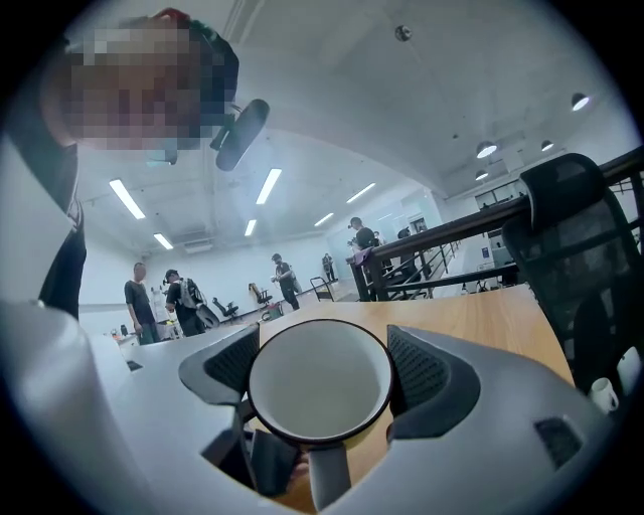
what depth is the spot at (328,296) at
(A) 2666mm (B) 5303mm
(A) 2666mm
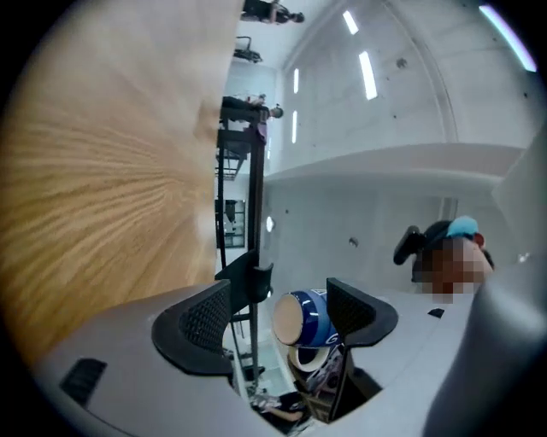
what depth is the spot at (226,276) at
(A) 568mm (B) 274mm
(A) 568mm
